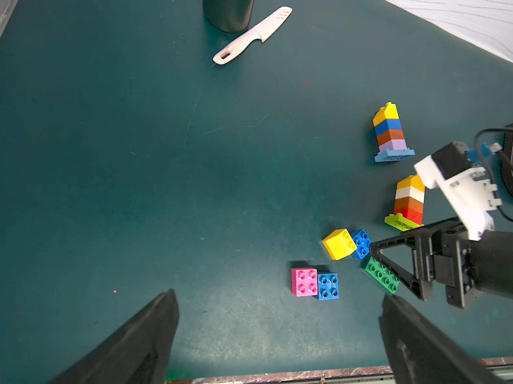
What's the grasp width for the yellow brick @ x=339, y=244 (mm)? 39 millimeters
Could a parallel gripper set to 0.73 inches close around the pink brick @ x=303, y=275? no
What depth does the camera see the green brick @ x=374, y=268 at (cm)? 32.8 centimeters, roughly.
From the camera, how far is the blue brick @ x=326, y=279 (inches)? It's roughly 12.0 inches from the lens.
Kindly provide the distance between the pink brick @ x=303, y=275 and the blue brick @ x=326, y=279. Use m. Just about 0.036 meters.
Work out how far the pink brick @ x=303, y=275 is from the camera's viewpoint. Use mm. Looks like 296 millimeters.
